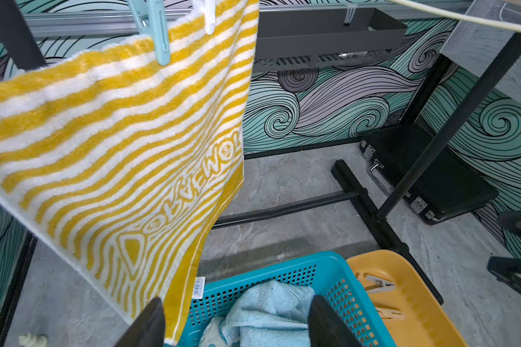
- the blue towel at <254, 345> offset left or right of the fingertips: 27 mm right
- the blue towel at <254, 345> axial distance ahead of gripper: 155 mm
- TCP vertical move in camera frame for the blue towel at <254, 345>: down
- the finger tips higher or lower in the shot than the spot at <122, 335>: higher
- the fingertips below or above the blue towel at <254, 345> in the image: above
